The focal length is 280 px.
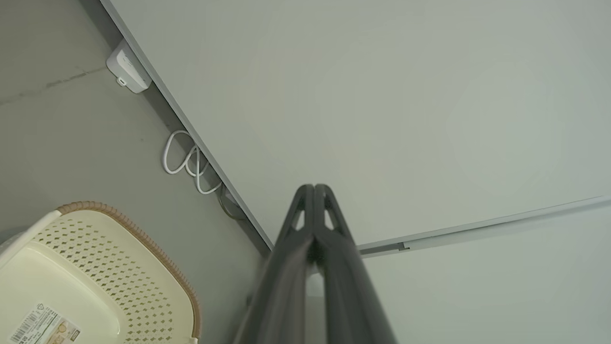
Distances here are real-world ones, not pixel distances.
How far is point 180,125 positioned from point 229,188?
220 mm

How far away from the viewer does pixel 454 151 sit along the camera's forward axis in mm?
669

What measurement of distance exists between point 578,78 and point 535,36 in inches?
5.68

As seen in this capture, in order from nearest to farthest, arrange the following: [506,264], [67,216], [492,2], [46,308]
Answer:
[67,216], [46,308], [492,2], [506,264]

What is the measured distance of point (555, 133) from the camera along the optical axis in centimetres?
61.1

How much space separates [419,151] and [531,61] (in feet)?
0.941

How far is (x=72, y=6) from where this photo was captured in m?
0.575

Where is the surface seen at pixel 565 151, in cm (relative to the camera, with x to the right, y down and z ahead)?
(63.1, -5.1, 63.2)

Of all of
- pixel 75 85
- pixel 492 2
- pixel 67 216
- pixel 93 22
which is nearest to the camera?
pixel 67 216

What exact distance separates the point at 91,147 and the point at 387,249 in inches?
32.42

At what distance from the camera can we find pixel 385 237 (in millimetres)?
866

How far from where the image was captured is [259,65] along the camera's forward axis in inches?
23.95

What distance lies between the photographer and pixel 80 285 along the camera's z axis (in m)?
0.454

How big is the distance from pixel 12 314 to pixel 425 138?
30.88 inches

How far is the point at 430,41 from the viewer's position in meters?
0.540

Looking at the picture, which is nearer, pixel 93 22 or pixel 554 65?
pixel 554 65

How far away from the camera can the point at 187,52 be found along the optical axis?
610 mm

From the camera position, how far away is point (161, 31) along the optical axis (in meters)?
0.591

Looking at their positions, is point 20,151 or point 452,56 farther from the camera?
point 452,56

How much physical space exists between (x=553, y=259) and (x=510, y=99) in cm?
59.8

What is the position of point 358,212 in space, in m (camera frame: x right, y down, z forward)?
(0.156, 0.118, 0.819)

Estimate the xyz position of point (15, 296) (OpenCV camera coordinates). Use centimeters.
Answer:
(-39.1, 16.8, 37.6)

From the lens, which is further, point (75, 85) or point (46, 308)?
point (75, 85)
